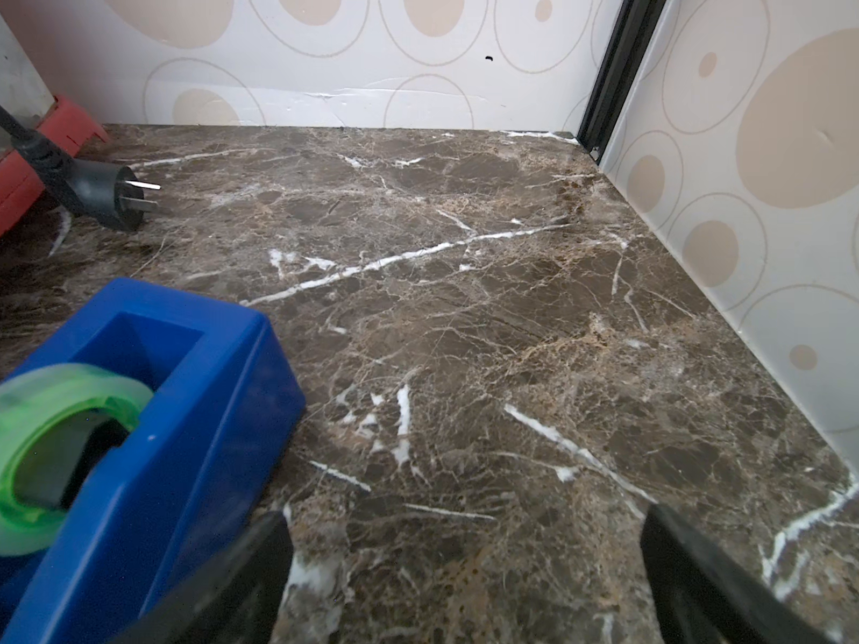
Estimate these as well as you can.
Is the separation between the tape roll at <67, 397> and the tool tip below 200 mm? Yes
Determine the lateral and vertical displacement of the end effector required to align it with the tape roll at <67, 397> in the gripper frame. Left 102 mm; up 30 mm
